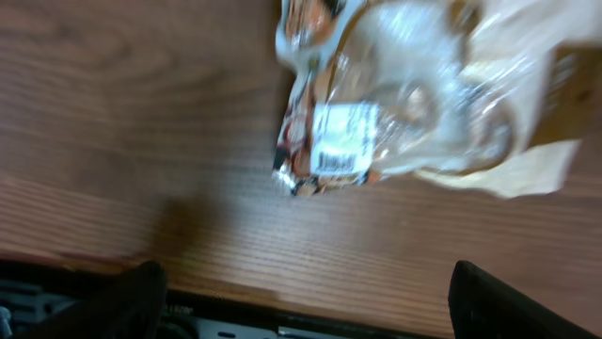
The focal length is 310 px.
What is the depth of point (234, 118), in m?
0.216
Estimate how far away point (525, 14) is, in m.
0.177
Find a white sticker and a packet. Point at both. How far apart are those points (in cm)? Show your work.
White sticker: pixel (343, 130), depth ≈ 18.9 cm
Packet: pixel (425, 72), depth ≈ 18.2 cm
Difference across the image ≈ 5.9 cm
Depth difference = 18.9 - 18.2 = 0.7 cm
Distance = sqrt(difference across the image^2 + depth difference^2) = sqrt(5.9^2 + 0.7^2) = 5.9 cm
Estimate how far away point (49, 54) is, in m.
0.195
